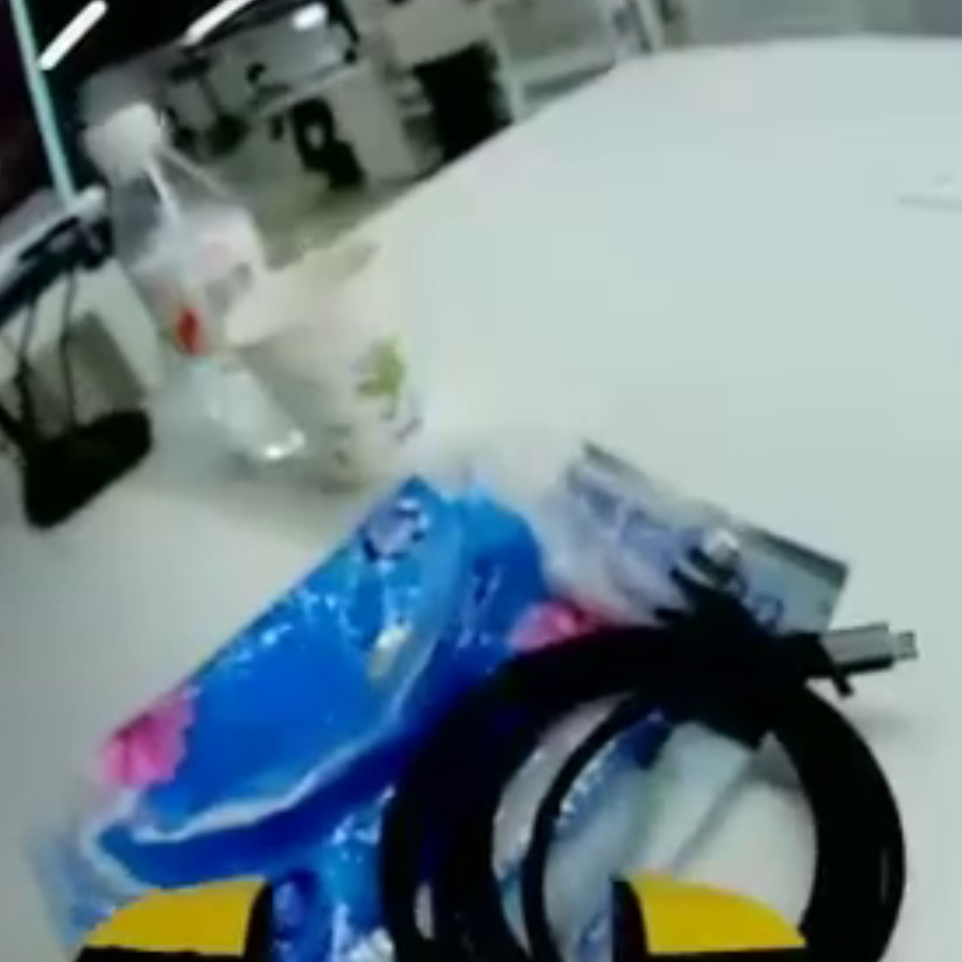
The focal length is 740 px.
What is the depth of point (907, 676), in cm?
14.6
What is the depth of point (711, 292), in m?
0.302
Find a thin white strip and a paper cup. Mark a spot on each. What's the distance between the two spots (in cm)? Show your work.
Thin white strip: pixel (85, 22), depth ≈ 357.3 cm
Paper cup: pixel (320, 337), depth ≈ 24.3 cm
Difference in the image plane ≈ 402.1 cm
Depth difference = 357.3 − 24.3 = 333.0 cm
Total distance = √(difference in the image plane² + depth difference²) = √(402.1² + 333.0²) = 522.1 cm
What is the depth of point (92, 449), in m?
0.417
